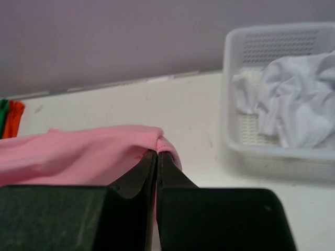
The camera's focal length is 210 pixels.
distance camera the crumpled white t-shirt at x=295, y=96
16.7in
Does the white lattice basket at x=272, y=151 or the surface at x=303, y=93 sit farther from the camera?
the surface at x=303, y=93
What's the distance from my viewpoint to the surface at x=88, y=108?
24.9in
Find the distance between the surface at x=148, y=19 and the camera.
20.0in
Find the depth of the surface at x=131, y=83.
25.9in
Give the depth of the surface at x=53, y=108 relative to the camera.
26.3in
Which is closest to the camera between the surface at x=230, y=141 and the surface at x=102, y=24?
the surface at x=230, y=141
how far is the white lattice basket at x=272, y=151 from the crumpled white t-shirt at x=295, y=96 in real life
6.5in
